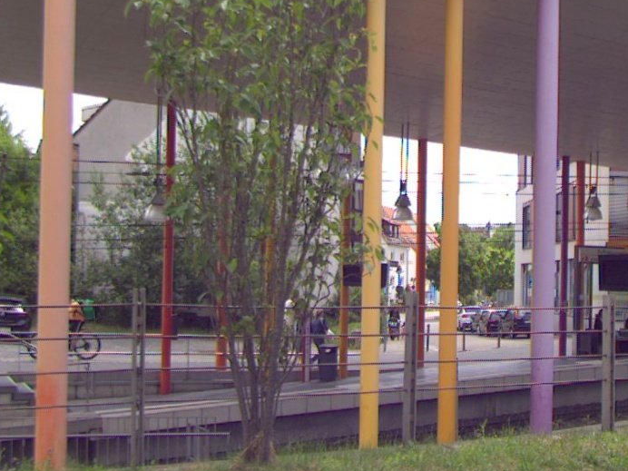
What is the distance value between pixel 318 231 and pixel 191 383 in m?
17.1

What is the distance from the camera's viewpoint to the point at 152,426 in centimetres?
1960

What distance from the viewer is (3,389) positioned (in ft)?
61.6

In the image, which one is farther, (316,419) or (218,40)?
(316,419)

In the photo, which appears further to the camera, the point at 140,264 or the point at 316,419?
the point at 140,264

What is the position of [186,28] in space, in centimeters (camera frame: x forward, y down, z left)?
(504, -109, 69)

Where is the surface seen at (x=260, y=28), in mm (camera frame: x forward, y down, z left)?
(5121, -1120, 293)

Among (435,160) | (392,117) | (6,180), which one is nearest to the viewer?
(435,160)

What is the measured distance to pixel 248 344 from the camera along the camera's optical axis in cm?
544

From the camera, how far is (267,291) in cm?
518

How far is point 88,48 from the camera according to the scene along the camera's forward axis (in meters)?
17.8

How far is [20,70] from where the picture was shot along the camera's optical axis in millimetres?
20157

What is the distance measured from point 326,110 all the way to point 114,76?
1593 cm

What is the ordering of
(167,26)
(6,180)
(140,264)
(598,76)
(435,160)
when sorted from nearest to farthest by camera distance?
1. (167,26)
2. (435,160)
3. (598,76)
4. (140,264)
5. (6,180)

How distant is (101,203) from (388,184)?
22145 mm

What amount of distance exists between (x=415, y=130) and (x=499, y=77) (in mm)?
7122

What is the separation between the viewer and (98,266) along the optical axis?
35158 mm

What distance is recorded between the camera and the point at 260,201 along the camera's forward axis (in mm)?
5748

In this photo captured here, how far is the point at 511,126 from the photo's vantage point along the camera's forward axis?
922 inches

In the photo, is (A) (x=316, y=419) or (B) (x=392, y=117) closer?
(A) (x=316, y=419)

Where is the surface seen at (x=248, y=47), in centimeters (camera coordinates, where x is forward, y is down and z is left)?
(501, -99, 35)

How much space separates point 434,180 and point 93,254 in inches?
1186

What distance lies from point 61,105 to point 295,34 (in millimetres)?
4380
